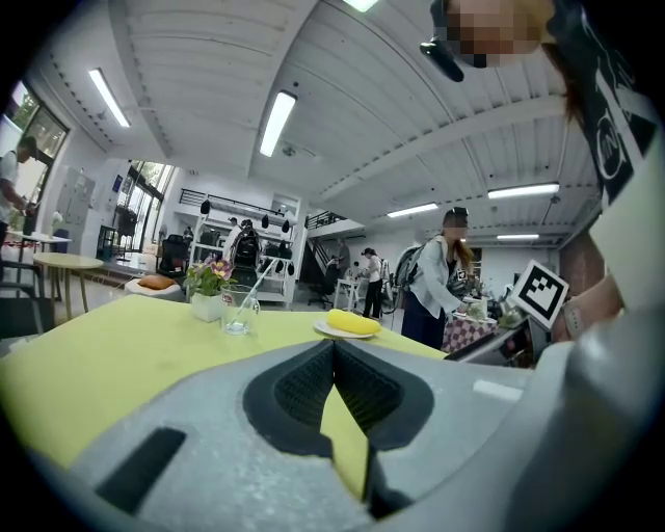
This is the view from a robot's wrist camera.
Where along the depth axis is pixel <329, 206>, counting from the camera? I need it in metres. Answer in a sentence. In this image, the depth of pixel <329, 206> is roughly 4.31 m.
What's the straight distance from pixel <309, 339> over to pixel <328, 233>? I need it in metres. Answer in a sentence. The estimated distance from pixel <328, 233> to pixel <309, 339> is 5.27 m.
What's the z-distance of pixel <309, 339> from the camera? I need it in metres. Answer in a sentence. The distance from the camera to pixel <309, 339> is 0.34 m.
Are the camera and pixel <296, 187> separated by more than 3 m? (yes/no) Yes
depth from camera for pixel <403, 166>
I need it in metres. Answer in a sentence. From where the picture was taken, pixel <403, 166> is about 2.39 m away.
At what distance from the camera does pixel <242, 151> appear? I need it in metres. Answer in a sentence. Relative to the camera, pixel <242, 151> sits at a depth of 2.36 m.
Estimate the camera's range to pixel <328, 233>. I need it in metres. Answer in a sentence. From where the picture was taken, pixel <328, 233> is about 5.47 m away.
